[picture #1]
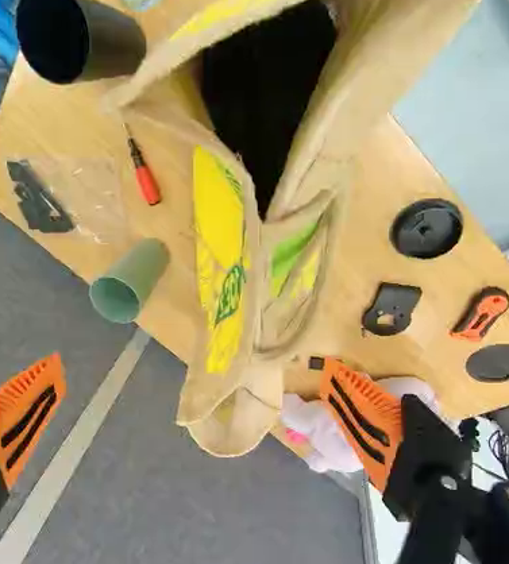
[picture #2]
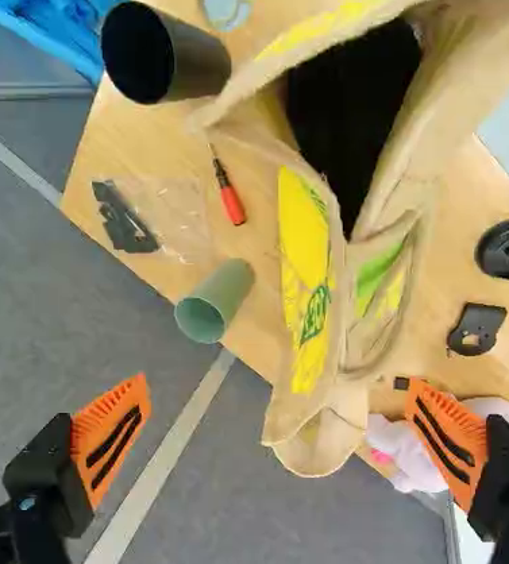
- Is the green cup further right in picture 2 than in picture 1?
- Yes
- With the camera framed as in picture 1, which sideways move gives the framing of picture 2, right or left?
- Left
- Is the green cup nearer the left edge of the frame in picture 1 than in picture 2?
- Yes
